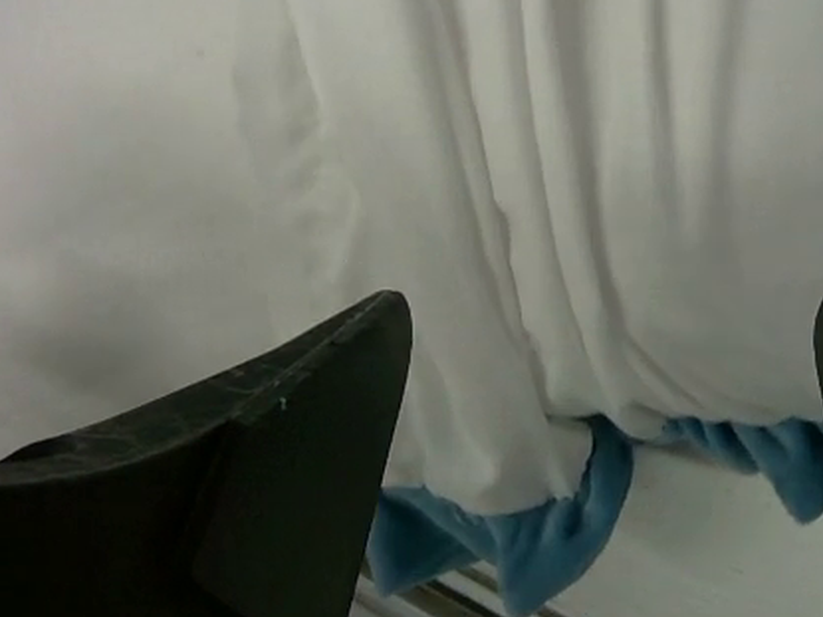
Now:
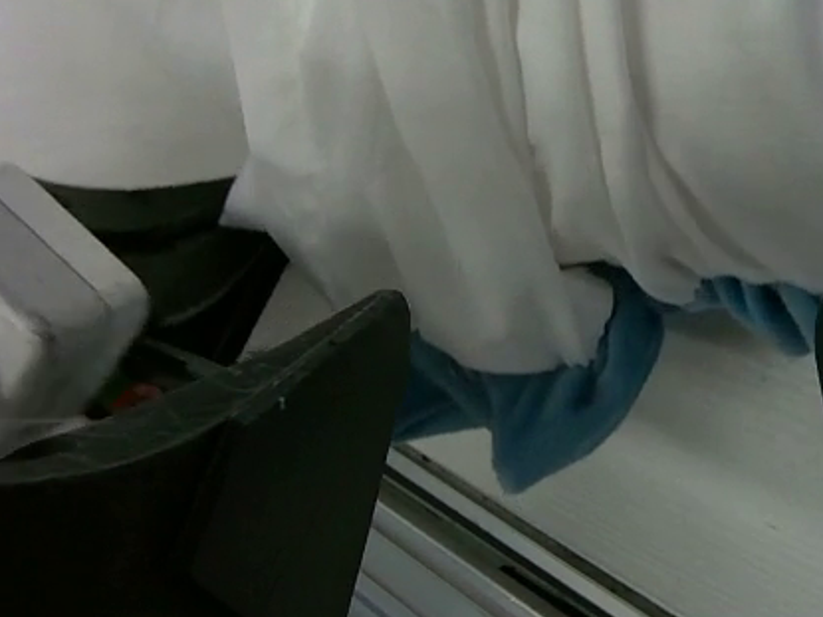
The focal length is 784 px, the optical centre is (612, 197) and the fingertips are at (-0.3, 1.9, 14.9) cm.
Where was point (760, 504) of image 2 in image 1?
[733, 585]
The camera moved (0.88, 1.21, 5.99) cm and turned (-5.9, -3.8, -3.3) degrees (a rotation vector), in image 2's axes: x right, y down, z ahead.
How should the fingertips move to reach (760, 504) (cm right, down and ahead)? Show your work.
Same point in image 1: (733, 585)
Lens distortion: small
Corrected for the turn = (733, 585) rotated by (5.9, 3.8, 3.3) degrees = (761, 500)
Disparity in y = 500 - 504 = -4 px, too small to triangulate
Estimated depth ~ 30.3 cm
Right of the camera ~ 5.8 cm
Down from the camera ~ 12.0 cm
From the fingertips = (right, down, depth) - fingertips = (5.8, 12.0, 30.3) - (-0.3, 1.9, 14.9) = (6.1, 10.1, 15.4) cm
Between the fingers? no
